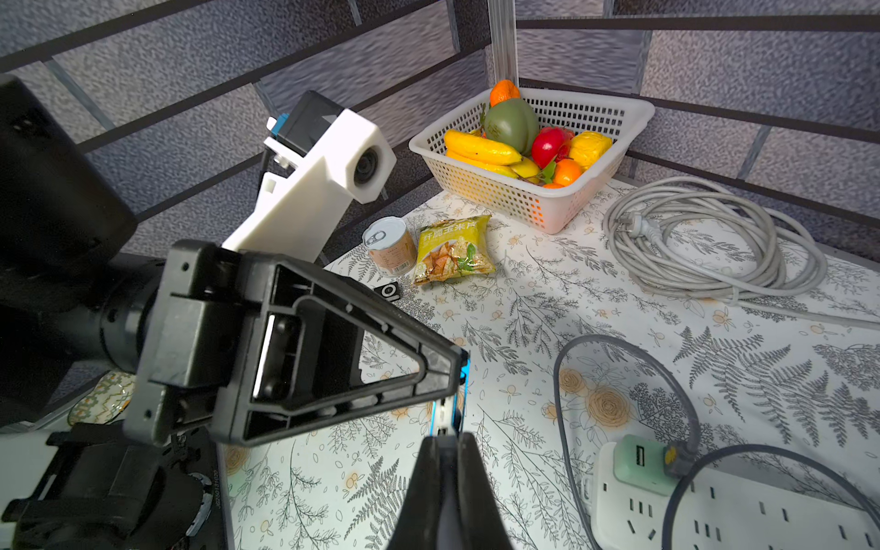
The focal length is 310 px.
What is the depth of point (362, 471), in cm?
33.6
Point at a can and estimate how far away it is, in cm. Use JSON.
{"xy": [389, 243], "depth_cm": 48.0}
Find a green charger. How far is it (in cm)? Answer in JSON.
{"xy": [640, 455], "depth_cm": 23.2}
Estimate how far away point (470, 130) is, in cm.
66.7
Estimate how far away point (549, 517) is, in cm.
27.9
